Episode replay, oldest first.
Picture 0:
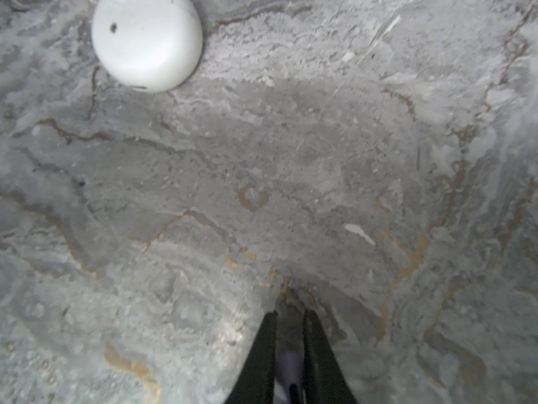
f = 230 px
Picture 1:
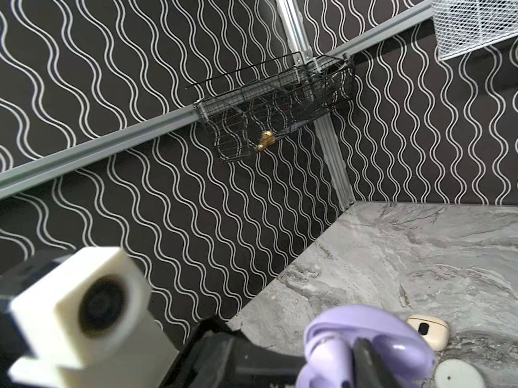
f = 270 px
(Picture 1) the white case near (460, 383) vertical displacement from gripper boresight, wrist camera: 21.0 cm down
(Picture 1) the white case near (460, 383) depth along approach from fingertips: 11.5 cm
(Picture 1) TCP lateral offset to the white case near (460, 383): 18.4 cm right
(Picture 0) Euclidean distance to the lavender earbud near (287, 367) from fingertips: 1.6 cm
